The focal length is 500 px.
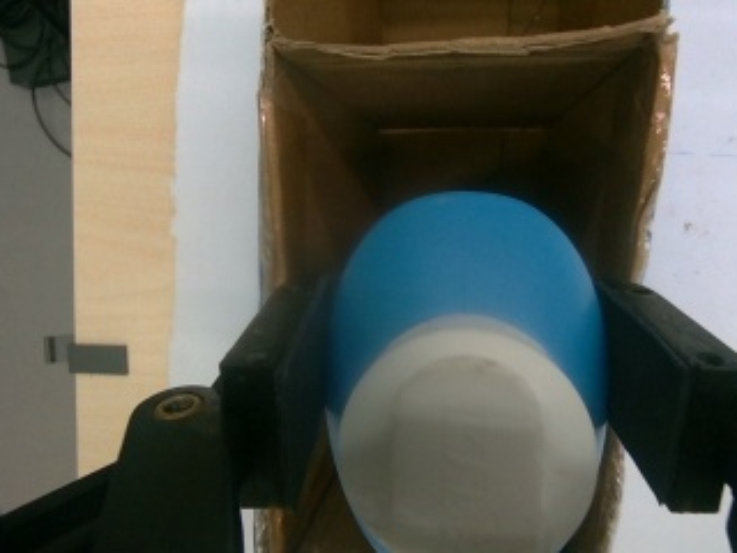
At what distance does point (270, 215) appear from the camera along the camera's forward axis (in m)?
0.128

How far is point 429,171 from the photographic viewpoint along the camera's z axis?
10.47 inches

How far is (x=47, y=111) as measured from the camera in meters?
1.129

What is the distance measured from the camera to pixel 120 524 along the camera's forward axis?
52mm

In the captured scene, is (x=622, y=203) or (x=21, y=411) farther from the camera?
(x=21, y=411)

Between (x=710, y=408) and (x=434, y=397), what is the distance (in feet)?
0.129

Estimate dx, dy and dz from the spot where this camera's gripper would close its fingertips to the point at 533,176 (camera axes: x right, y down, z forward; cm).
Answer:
(6.5, -5.9, 13.8)

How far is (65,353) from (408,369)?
387 mm

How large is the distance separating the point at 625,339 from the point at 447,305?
32 millimetres

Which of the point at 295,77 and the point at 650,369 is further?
the point at 295,77

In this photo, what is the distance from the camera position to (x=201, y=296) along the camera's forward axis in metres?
0.328

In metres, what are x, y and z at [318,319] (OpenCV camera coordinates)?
(-0.008, 0.008, 0.090)

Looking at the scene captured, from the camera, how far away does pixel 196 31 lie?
1.039 ft

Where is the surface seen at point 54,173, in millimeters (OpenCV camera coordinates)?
(-673, -221, 1132)

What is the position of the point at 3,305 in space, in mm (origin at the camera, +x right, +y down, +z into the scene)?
(-804, 64, 1172)

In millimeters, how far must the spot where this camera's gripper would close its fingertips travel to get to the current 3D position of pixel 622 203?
52

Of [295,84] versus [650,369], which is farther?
[295,84]

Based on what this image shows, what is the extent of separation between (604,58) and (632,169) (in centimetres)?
3.0

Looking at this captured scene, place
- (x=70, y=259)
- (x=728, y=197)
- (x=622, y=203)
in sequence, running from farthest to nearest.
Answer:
1. (x=70, y=259)
2. (x=728, y=197)
3. (x=622, y=203)

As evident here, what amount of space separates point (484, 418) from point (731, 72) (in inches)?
12.10

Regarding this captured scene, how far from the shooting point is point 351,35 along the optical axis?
199mm

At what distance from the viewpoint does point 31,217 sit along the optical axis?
114.8 cm

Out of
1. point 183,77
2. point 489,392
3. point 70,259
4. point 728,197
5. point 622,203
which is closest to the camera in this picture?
point 489,392

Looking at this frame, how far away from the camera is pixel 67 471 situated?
3.801 feet

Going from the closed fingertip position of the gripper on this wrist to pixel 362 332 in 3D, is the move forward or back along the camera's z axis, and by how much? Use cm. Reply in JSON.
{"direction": "back", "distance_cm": 2.6}

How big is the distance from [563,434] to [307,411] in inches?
1.59

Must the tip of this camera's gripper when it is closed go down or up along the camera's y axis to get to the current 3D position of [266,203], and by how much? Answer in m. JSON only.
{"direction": "up", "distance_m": 0.026}
